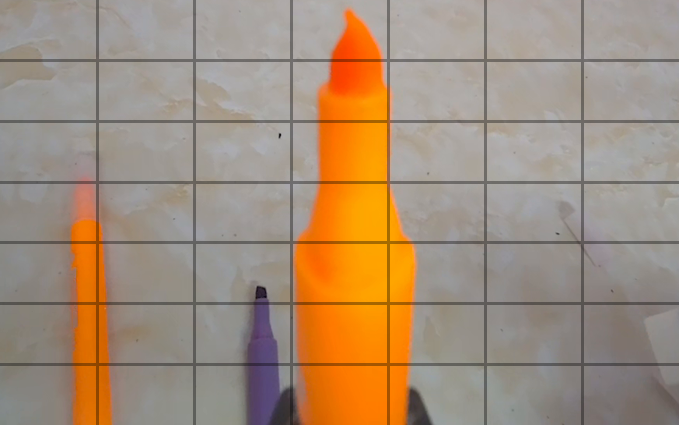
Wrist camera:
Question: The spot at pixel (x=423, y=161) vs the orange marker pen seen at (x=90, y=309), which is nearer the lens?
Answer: The orange marker pen seen at (x=90, y=309).

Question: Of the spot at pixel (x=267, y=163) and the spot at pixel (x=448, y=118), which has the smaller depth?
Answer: The spot at pixel (x=267, y=163).

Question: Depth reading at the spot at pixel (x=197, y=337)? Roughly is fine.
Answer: 28 cm.

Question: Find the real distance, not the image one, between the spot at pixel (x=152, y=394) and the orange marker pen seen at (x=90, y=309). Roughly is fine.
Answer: 5 cm.

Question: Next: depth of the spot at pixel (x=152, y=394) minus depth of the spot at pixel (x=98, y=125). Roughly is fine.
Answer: -5 cm.

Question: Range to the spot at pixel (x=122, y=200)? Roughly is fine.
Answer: 30 cm.

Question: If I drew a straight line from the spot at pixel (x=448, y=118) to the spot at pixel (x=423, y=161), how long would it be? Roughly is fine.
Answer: 4 cm.

